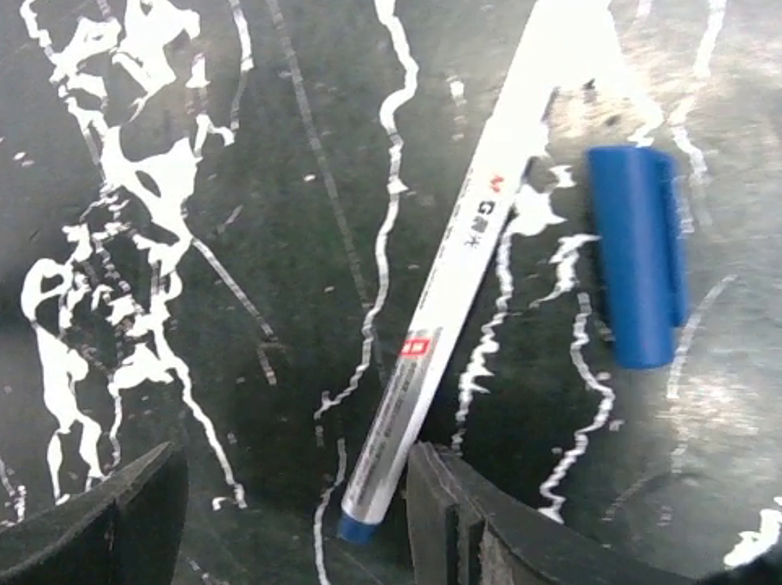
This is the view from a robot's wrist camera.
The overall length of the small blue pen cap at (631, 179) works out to 0.040 meters.
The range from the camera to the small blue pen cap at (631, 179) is 0.111 meters.
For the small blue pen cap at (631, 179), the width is 0.015 meters.
